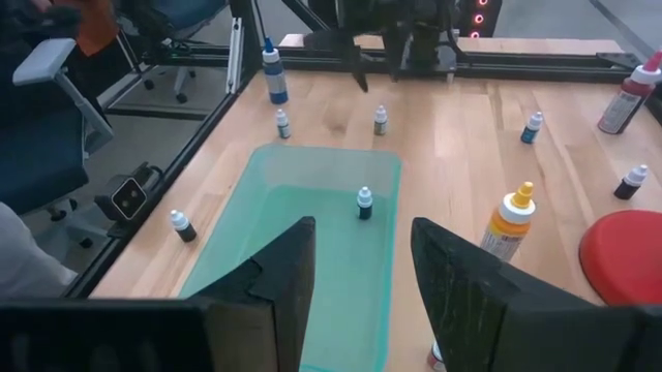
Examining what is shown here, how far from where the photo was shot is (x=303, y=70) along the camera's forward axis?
28.56 inches

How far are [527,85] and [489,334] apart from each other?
0.694 meters

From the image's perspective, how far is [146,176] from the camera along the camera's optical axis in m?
0.467

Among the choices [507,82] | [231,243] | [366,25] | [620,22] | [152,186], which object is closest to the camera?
[231,243]

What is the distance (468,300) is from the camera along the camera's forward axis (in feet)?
0.229

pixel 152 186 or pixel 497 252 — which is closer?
pixel 497 252

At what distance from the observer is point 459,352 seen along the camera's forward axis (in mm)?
75

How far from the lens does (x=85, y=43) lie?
2191 millimetres

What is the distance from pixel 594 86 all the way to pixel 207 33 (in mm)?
2954

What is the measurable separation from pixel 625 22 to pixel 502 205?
154.03 inches

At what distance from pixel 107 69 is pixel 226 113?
2447 millimetres

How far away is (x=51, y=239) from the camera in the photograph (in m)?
1.364

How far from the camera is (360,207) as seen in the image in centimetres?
41.5

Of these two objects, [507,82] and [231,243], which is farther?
[507,82]

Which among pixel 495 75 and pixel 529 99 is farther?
pixel 495 75

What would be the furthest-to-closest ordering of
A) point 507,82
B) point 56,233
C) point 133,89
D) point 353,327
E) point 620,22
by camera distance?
1. point 620,22
2. point 133,89
3. point 56,233
4. point 507,82
5. point 353,327

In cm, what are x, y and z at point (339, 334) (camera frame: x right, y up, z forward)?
(1.0, -14.5, 32.7)

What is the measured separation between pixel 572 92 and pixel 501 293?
701mm

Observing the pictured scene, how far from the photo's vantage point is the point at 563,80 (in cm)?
62.5

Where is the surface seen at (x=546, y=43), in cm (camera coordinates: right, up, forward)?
(47.6, 31.1, 73.1)

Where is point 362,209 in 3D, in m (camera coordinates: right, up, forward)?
(0.040, -0.029, 0.414)

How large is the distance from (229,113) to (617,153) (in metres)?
0.628

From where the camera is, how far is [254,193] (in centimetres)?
43.4
